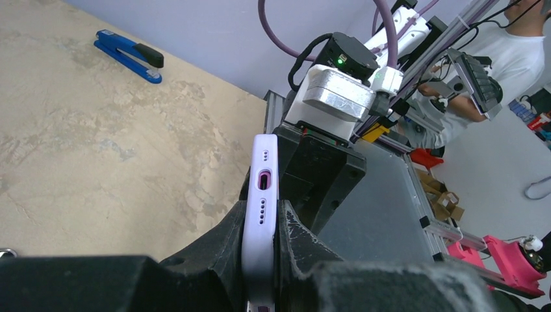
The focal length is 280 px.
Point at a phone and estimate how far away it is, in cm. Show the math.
Location: (260, 214)
Edge pixels: (245, 221), (275, 222)
Apparent size = √((275 - 245)² + (222 - 221)²) = 30 px
True size ≈ 1.1 cm
Distance from the camera = focal length × true size / apparent size = 280 × 1.1 / 30 = 10.3 cm
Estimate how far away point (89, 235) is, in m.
0.369
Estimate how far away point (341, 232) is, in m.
0.617
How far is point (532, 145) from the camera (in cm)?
234.7
